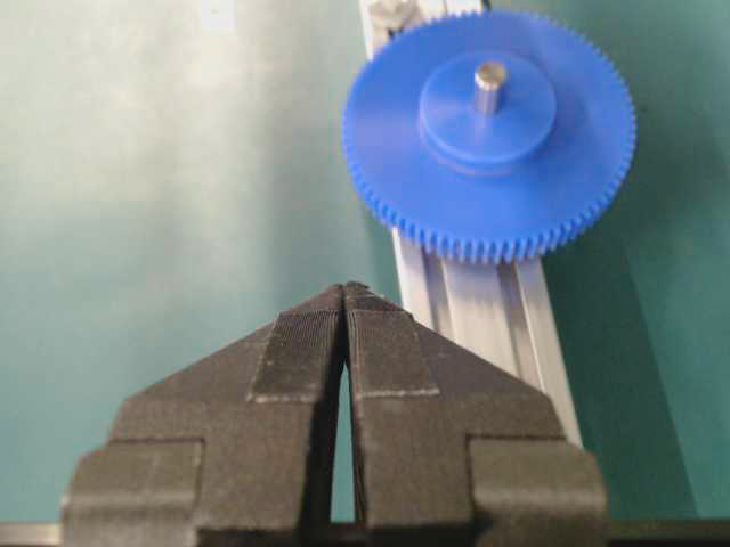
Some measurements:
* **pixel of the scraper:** no scraper visible
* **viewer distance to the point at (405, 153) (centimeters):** 30
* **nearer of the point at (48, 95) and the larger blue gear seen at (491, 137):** larger blue gear seen at (491, 137)
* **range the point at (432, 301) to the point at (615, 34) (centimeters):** 18
